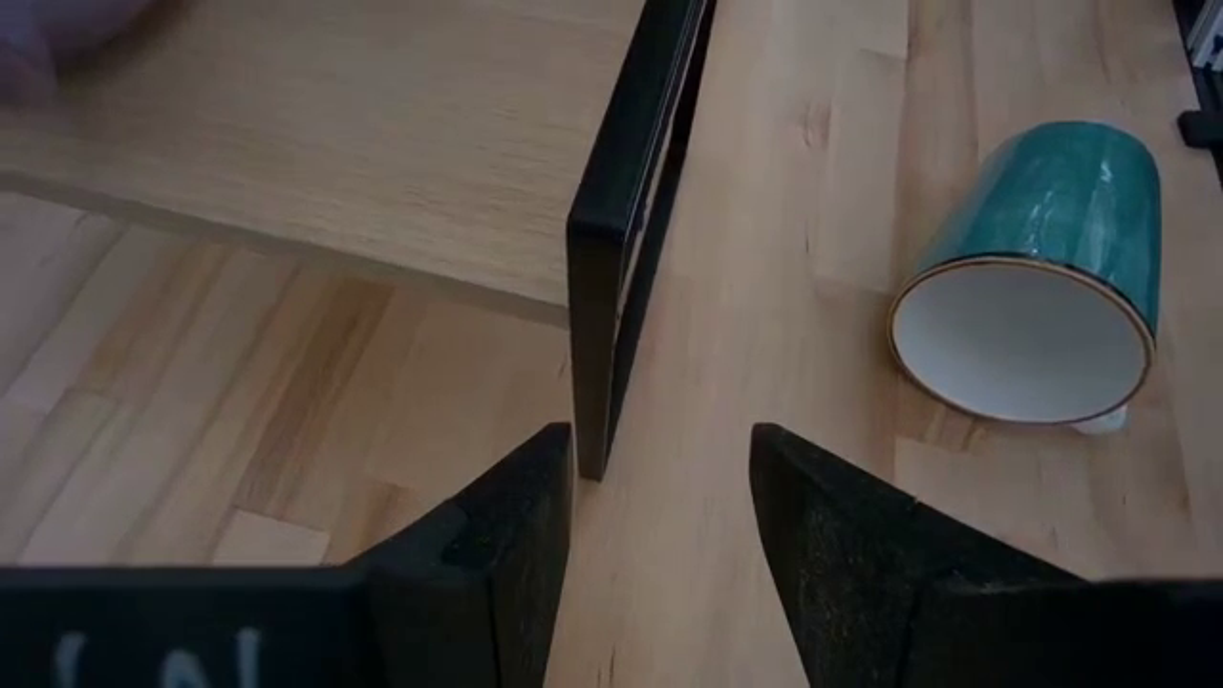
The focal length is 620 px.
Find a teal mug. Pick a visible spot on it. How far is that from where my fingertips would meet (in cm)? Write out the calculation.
Where the fingertips would meet: pixel (673, 459), depth ≈ 11.0 cm
Teal mug: pixel (1025, 308), depth ≈ 24.4 cm
Forward = object depth - fingertip depth = 24.4 - 11.0 = 13.4 cm
Right of the fingertips ≈ 15.2 cm
Down from the fingertips ≈ -3.6 cm
Straight-line distance = √(forward² + right² + down²) = √(13.4² + 15.2² + (-3.6)²) = 20.6 cm
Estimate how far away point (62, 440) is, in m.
0.262
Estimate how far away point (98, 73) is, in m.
0.163
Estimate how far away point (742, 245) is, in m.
0.333
